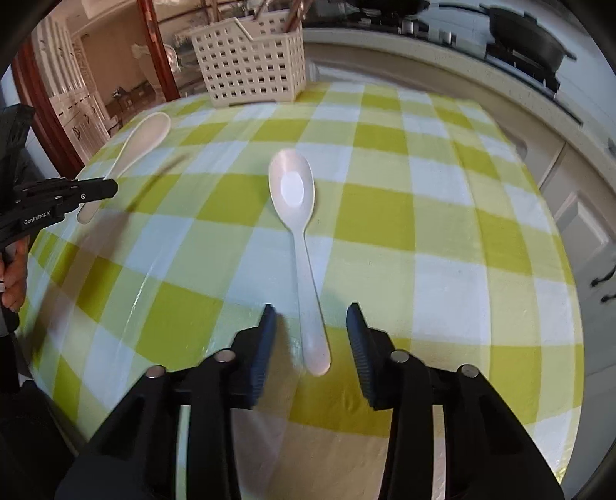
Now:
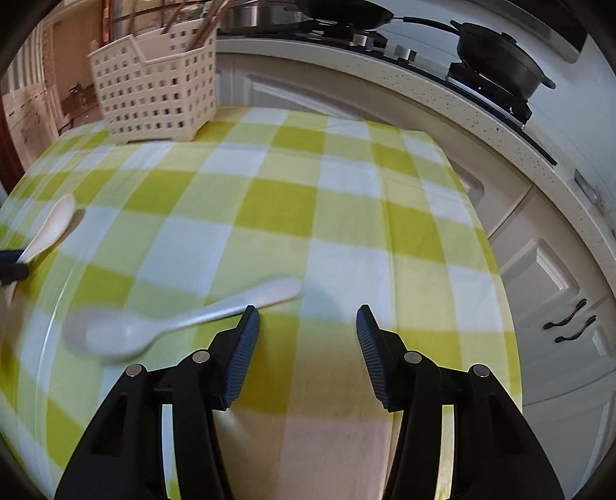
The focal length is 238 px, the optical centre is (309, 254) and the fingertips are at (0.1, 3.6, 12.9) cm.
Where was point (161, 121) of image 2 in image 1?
[266, 87]
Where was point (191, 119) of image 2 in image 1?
[293, 85]
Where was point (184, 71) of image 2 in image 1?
[288, 47]
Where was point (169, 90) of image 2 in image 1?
[275, 62]
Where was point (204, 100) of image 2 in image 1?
[299, 73]
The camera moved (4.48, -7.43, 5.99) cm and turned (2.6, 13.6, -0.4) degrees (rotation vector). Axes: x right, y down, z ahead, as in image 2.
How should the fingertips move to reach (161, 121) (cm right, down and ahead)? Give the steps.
Same point in image 1: (266, 87)
Lens distortion: too large to triangulate
Depth by eye ≈ 19.7 cm
Right of the camera ≈ -16.6 cm
Down from the camera ≈ -14.9 cm
Offset = (right, down, depth) - fingertips = (-16.6, -14.9, 19.7) - (0.1, 3.6, 12.9) = (-16.7, -18.5, 6.8) cm
Would the fingertips close on that exact spot? no
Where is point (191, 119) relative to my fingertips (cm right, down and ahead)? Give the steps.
Same point in image 1: (293, 85)
Lens distortion: too large to triangulate
Depth by eye ≈ 20.7 cm
Right of the camera ≈ -13.0 cm
Down from the camera ≈ -14.9 cm
Offset = (right, down, depth) - fingertips = (-13.0, -14.9, 20.7) - (0.1, 3.6, 12.9) = (-13.1, -18.5, 7.8) cm
Would the fingertips close on that exact spot? no
